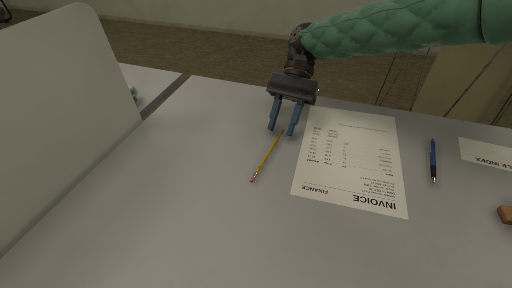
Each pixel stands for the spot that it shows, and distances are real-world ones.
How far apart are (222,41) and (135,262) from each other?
9.079 feet

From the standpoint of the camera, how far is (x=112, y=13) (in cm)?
340.8

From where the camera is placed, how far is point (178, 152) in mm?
593

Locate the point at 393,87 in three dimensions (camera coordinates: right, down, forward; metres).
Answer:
(1.105, -0.454, 2.092)

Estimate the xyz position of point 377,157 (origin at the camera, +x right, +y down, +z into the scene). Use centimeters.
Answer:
(26.2, 2.9, 56.1)

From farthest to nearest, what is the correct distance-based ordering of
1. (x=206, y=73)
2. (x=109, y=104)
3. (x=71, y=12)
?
(x=206, y=73) > (x=109, y=104) > (x=71, y=12)

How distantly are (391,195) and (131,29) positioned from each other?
3.573 metres

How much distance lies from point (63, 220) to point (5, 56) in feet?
0.938

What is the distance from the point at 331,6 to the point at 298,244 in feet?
8.498

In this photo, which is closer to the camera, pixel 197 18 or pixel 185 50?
pixel 185 50

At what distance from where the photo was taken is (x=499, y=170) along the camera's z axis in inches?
20.69

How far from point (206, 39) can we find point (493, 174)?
2869mm

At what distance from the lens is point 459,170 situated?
0.529 meters

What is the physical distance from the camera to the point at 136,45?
285.0 centimetres

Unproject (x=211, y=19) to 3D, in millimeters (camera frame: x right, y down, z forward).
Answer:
(-509, -1425, 2979)

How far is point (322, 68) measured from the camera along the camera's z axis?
2350 mm

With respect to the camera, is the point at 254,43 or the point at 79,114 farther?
the point at 254,43

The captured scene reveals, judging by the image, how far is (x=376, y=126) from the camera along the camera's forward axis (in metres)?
0.633

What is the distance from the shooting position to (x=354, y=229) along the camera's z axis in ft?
1.463

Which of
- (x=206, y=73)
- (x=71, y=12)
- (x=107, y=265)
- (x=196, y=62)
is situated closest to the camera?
(x=107, y=265)

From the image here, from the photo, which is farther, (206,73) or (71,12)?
(206,73)

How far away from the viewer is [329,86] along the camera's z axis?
7.003 ft

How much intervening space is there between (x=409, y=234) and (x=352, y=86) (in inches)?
73.77
